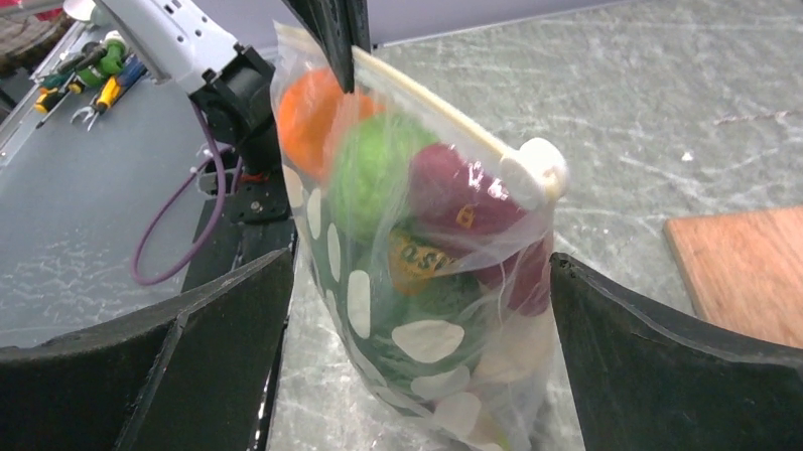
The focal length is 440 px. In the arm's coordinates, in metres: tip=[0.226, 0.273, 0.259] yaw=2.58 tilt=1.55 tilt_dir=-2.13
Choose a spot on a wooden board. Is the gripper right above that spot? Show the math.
Wooden board: at (767, 260)
Going straight down, the gripper lands at: (435, 311)
Gap right in the picture: about 0.259 m
Gap up in the picture: about 0.122 m
Picture right, in the arm's axes = (cos(yaw), sin(yaw)) = (cos(2.58), sin(2.58)) = (-0.846, 0.533)
Picture up, in the arm's axes = (-sin(yaw), cos(yaw)) = (-0.533, -0.846)
Move = gap right * picture right + gap up * picture up = 0.259 * (-0.846, 0.533) + 0.122 * (-0.533, -0.846) = (-0.284, 0.035) m
Goal = tip + move = (0.226, 0.273) + (-0.284, 0.035) = (-0.058, 0.308) m
Length of the move = sqrt((-0.284)^2 + 0.035^2) = 0.286 m
Lined up (within 0.02 m)? 0.286 >= 0.02, so no
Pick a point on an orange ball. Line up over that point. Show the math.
Orange ball: at (321, 111)
Going straight down, the gripper lands at: (435, 311)
Gap right in the picture: about -0.054 m
Gap up in the picture: about 0.099 m
Picture right, in the arm's axes = (cos(yaw), sin(yaw)) = (cos(2.58), sin(2.58)) = (-0.846, 0.533)
Picture up, in the arm's axes = (-sin(yaw), cos(yaw)) = (-0.533, -0.846)
Move = gap right * picture right + gap up * picture up = -0.054 * (-0.846, 0.533) + 0.099 * (-0.533, -0.846) = (-0.007, -0.113) m
Goal = tip + move = (0.226, 0.273) + (-0.007, -0.113) = (0.219, 0.160) m
Length of the move = sqrt((-0.007)^2 + (-0.113)^2) = 0.113 m
Lined up already (within 0.02 m)? 0.113 >= 0.02, so no
